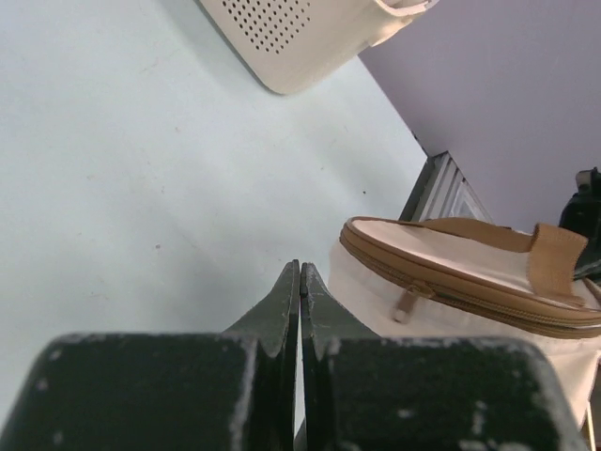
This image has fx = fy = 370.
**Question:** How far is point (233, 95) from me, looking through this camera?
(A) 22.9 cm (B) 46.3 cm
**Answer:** (B) 46.3 cm

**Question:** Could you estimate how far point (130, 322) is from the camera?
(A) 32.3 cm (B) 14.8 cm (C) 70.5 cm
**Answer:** (A) 32.3 cm

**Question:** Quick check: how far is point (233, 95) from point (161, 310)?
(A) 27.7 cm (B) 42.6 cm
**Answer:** (A) 27.7 cm

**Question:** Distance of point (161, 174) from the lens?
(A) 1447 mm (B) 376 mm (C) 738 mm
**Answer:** (B) 376 mm

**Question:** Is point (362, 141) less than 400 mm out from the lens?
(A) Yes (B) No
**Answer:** (B) No

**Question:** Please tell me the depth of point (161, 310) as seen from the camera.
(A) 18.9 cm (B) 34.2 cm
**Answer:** (B) 34.2 cm

